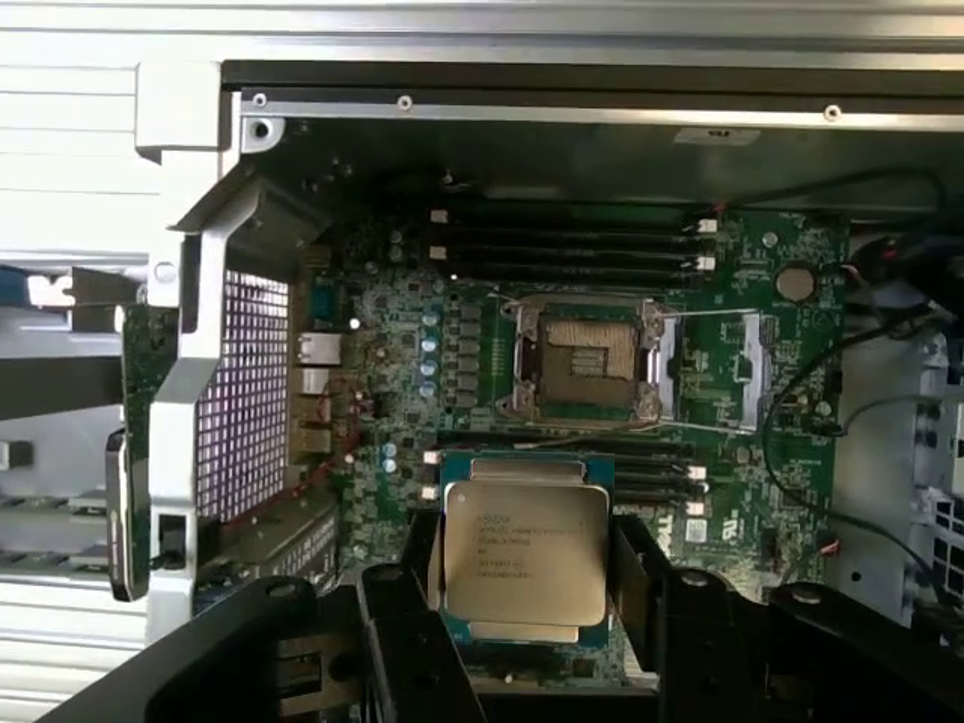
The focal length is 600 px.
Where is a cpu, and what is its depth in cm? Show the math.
Position in the image: (523, 550)
Opposite edges: (518, 641), (524, 453)
Span in pixels = sqrt((524 - 518)^2 + (641 - 453)^2) = 188 px
Actual span: about 4.3 cm
Depth = focal length * actual span / span in pixels = 600 * 4.3 / 188 = 13.7 cm
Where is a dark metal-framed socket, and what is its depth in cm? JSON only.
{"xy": [585, 359], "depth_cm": 34.2}
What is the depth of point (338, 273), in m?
0.36
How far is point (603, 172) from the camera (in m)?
0.29
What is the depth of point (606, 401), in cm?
34.3
